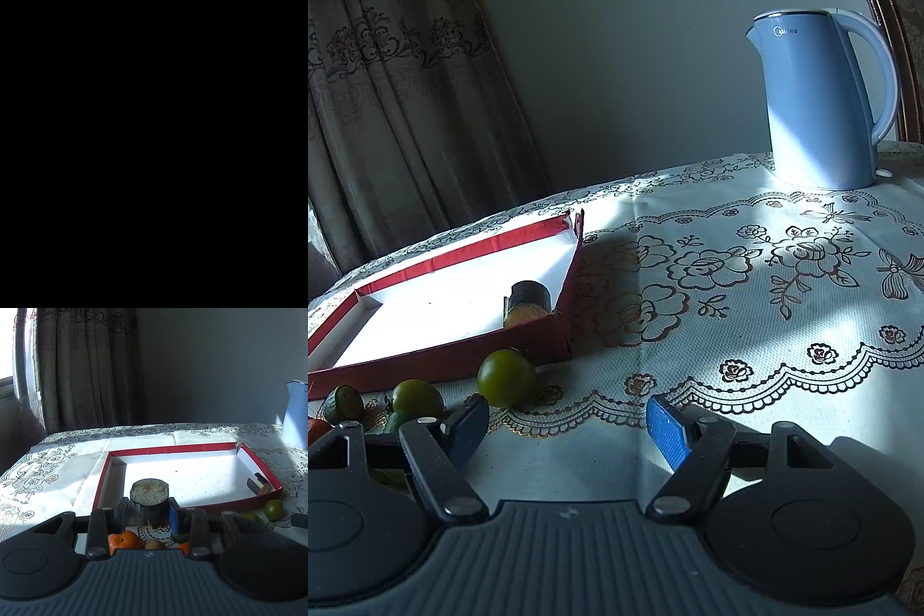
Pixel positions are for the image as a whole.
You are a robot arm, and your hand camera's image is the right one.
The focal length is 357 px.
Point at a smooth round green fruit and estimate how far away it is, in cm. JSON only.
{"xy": [506, 378], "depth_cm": 19.3}
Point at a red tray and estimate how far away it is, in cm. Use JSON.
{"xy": [438, 354], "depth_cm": 22.8}
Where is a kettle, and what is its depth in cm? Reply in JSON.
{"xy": [818, 95], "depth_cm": 27.5}
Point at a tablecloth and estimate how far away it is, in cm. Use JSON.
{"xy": [737, 295], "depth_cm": 22.4}
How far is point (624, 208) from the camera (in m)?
0.44
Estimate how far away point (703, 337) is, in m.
0.20
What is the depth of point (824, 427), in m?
0.12
